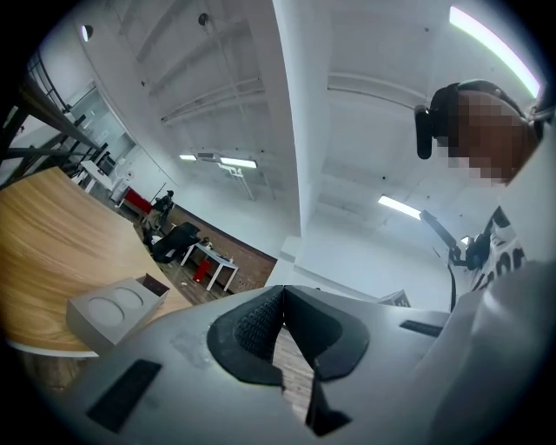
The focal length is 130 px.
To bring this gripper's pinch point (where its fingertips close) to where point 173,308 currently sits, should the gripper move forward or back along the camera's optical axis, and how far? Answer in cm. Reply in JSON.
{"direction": "forward", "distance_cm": 22.2}

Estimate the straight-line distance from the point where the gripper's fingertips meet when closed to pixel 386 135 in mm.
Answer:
2439

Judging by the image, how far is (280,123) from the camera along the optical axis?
0.983 m

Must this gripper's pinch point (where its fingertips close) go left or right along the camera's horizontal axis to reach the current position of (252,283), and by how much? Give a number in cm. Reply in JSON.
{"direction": "left", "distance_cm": 71.8}

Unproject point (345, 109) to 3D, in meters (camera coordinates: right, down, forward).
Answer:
(0.928, -1.618, 1.462)

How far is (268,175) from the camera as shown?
11.289 ft

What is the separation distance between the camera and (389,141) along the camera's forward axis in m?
1.480

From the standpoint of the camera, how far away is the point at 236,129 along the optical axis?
2.654m

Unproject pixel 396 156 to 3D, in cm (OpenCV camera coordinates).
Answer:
(185.1, -105.0, 158.6)

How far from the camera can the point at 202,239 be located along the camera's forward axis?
3645 mm

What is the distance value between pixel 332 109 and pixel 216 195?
4106 millimetres

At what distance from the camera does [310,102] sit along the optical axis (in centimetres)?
104.5

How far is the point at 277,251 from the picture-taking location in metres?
3.306

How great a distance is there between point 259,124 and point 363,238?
3570 mm

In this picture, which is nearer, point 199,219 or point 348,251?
point 348,251

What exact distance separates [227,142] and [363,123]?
10.716ft

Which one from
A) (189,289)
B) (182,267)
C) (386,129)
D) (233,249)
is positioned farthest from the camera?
(233,249)

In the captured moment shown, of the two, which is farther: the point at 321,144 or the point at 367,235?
the point at 367,235

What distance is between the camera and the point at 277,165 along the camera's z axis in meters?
3.071

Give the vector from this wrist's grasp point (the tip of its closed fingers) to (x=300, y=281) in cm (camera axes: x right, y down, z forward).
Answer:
(42.8, 133.1, 276.3)

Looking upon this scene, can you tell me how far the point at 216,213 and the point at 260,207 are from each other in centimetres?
143.6

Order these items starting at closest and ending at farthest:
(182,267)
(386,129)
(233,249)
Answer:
(386,129), (182,267), (233,249)

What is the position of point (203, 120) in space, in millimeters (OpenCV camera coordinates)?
(-2081, -2715, 2726)

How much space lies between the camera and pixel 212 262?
3.224m

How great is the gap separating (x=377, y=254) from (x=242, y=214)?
3.824 metres

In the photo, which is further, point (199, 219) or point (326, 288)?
point (199, 219)

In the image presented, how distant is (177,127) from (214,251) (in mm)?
4345
